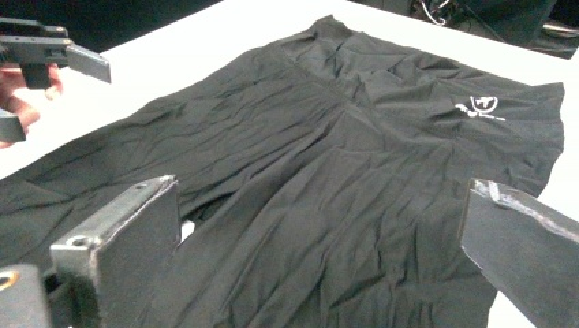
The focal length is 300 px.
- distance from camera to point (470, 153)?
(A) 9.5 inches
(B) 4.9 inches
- (A)
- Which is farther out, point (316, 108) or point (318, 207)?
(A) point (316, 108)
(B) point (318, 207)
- (A)
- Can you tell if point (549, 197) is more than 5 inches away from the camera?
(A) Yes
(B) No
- (A)
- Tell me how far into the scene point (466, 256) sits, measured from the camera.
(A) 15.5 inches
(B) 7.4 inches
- (B)
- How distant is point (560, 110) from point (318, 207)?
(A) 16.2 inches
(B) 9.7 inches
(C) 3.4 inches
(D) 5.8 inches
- (B)
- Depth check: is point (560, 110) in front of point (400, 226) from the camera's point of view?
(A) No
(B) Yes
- (A)
